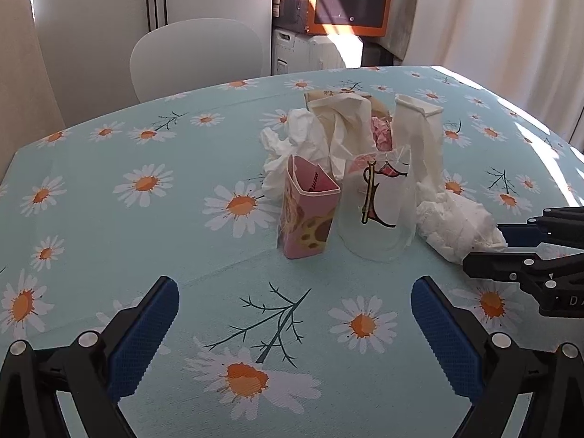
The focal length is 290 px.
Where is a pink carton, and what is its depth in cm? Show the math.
Position in the image: (308, 216)
Edges: (282, 206), (335, 212)
Size in pixels = √((335 − 282)² + (212 − 206)²) = 53 px
True size ≈ 3.2 cm
Distance from the camera = focal length × true size ÷ size in pixels = 290 × 3.2 ÷ 53 = 17.5 cm
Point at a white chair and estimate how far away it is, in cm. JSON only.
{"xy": [200, 52], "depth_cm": 71.5}
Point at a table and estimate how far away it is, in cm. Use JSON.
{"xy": [106, 221], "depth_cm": 20.6}
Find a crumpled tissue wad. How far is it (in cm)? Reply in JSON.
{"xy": [458, 221], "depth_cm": 17.7}
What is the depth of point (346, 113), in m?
0.211
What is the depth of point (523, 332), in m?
0.143
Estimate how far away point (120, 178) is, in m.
0.248
